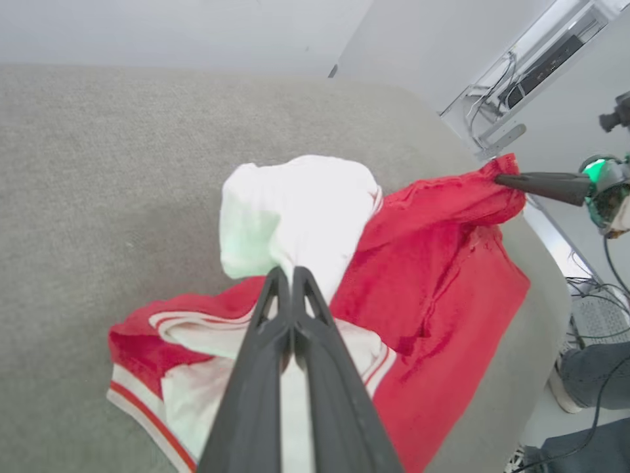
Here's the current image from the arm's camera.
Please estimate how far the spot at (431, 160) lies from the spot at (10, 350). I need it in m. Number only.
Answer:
0.479
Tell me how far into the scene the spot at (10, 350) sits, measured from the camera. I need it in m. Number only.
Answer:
0.152
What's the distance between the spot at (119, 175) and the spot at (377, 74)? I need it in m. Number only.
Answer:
0.646
